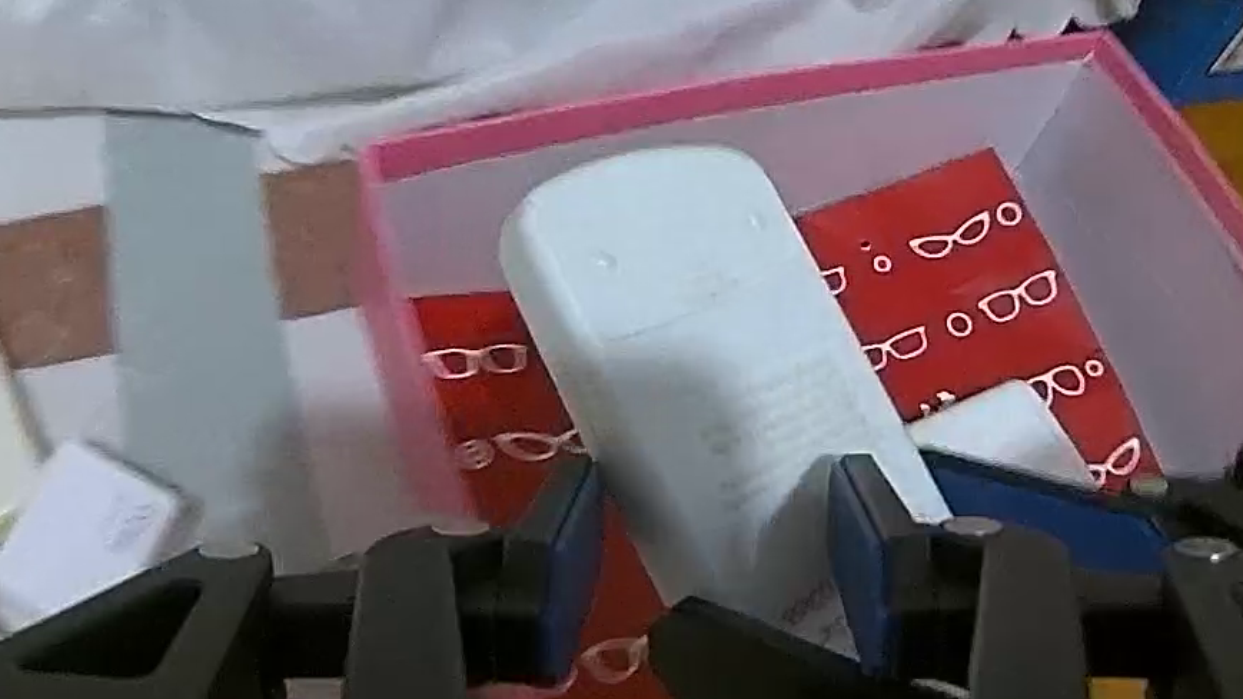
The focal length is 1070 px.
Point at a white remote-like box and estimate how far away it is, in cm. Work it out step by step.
Location: (707, 363)
Opposite edges: (592, 163), (821, 580)
Size in the image = √((821 - 592)² + (580 - 163)²) = 476 px
Real size ≈ 7.3 cm
Depth = focal length × real size / size in the image = 1070 × 7.3 / 476 = 16.4 cm
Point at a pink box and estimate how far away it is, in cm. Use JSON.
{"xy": [1223, 358], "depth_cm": 36.7}
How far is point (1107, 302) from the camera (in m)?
0.418
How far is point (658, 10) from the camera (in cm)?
44.4
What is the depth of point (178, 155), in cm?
39.2
